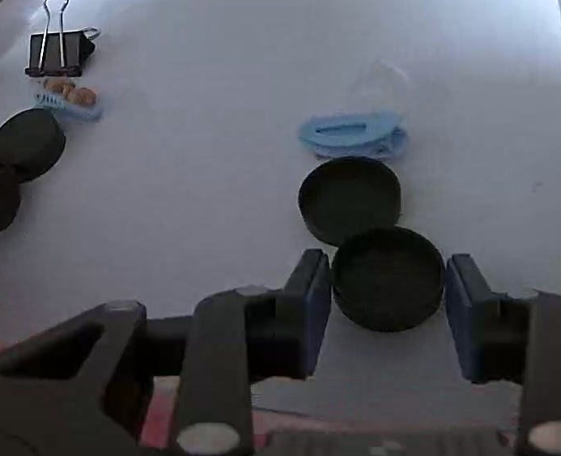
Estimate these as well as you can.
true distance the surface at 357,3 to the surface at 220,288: 151 millimetres.
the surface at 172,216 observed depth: 215 millimetres.
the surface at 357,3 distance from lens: 264 millimetres.
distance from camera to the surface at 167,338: 93 millimetres.
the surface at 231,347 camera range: 82 millimetres.
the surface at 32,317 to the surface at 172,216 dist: 64 millimetres.
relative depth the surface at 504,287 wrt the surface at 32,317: -28 millimetres.
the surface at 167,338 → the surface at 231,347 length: 16 millimetres.
